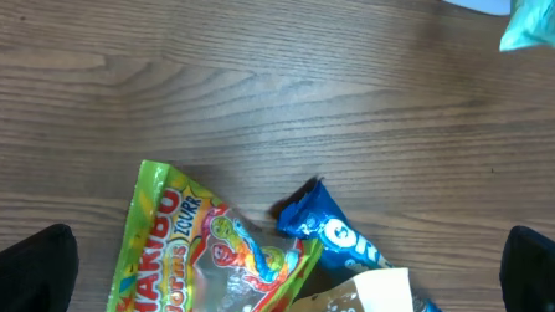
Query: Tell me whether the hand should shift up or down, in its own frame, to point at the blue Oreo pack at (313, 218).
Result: down
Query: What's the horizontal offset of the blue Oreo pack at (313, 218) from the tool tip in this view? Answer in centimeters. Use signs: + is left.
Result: -2.6
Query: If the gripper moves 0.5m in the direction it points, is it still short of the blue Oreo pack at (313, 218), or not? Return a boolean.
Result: false
